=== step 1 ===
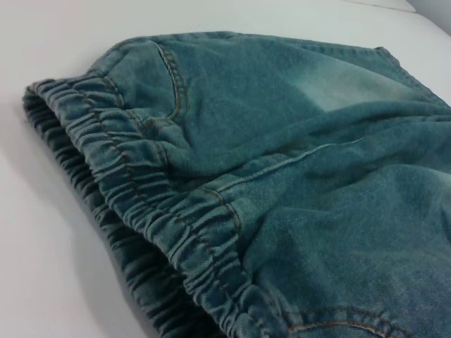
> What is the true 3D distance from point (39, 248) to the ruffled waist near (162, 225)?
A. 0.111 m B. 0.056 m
B
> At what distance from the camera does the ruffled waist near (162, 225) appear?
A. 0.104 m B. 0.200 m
B
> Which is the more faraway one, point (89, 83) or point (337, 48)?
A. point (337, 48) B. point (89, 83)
A
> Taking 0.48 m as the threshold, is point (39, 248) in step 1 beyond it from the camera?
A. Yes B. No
B
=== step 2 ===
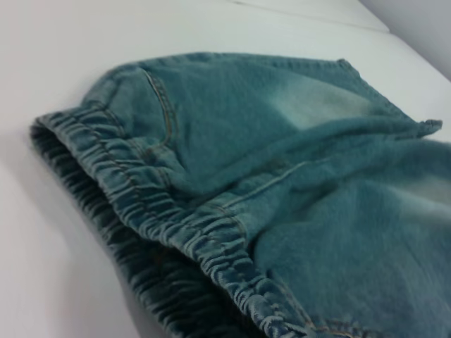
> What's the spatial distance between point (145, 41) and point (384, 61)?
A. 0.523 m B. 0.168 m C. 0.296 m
A
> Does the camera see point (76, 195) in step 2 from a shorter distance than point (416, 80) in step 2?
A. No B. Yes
B
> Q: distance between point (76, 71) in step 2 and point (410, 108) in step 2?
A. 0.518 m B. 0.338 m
A
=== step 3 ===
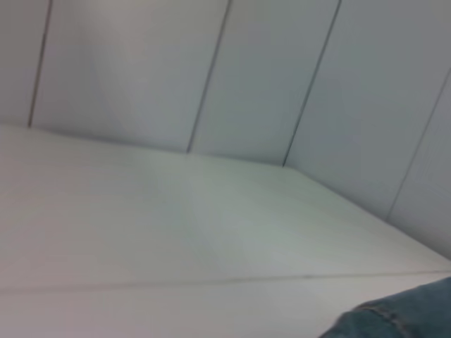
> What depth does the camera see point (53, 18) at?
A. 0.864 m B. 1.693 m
A
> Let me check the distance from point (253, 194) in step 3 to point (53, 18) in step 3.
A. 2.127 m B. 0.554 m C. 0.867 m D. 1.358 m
B
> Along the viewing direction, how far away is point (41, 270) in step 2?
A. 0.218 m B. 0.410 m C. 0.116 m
A
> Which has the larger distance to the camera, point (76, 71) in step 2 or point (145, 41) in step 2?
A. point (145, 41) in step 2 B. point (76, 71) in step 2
A
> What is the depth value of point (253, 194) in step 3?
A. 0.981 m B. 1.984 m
A
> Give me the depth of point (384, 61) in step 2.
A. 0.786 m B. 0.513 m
A
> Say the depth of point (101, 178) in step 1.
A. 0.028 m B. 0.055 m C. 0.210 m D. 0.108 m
C
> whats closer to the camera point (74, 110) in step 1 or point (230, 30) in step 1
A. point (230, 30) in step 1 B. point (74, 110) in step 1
B
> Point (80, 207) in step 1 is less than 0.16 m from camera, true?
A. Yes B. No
B
